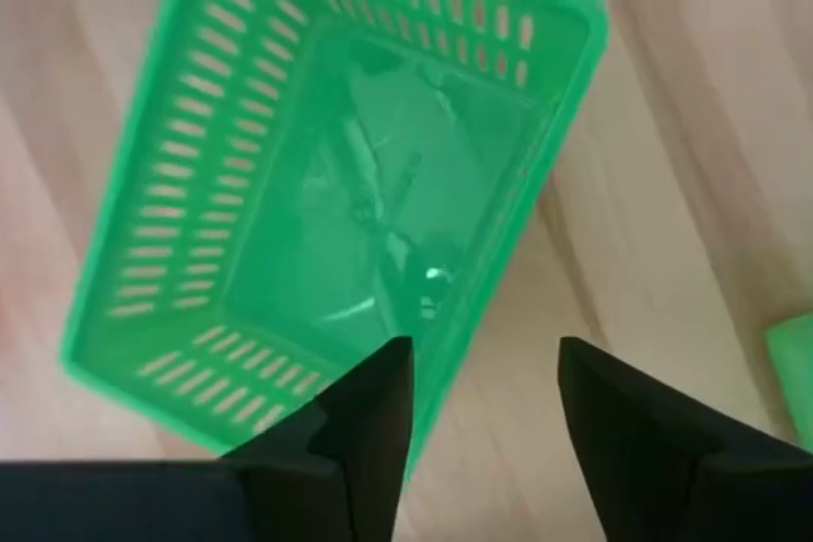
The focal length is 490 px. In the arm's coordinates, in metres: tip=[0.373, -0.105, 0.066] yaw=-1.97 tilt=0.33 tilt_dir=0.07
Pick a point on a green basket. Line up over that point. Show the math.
Green basket: at (350, 122)
Where the gripper would land: (508, 315)
Error right in the image ≈ -0.059 m
Error up in the image ≈ 0.073 m
Image right, in the arm's axes = (cos(yaw), sin(yaw)) = (cos(-1.97), sin(-1.97)) = (-0.389, -0.921)
Image up, in the arm's axes = (-sin(yaw), cos(yaw)) = (0.921, -0.389)
Move = error right × image right + error up × image up = -0.059 × (-0.389, -0.921) + 0.073 × (0.921, -0.389) = (0.090, 0.026) m
New position = tip + move = (0.373, -0.105) + (0.090, 0.026) = (0.463, -0.079) m
Length of the move = √(0.090² + 0.026²) = 0.094 m
Lined up before the move (within 0.02 m)? 0.094 ≥ 0.02, so no
